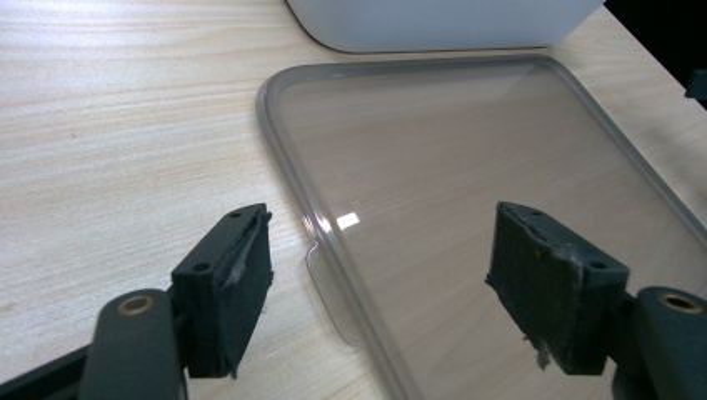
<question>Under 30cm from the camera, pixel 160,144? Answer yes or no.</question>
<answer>Yes</answer>
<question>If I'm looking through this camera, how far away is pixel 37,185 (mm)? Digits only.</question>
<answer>127</answer>
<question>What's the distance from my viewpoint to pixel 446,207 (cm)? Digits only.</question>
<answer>20.2</answer>
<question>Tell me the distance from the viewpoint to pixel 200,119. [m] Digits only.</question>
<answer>0.167</answer>
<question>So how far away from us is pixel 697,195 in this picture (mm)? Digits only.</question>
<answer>347</answer>
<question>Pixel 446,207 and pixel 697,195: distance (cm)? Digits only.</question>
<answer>31.6</answer>
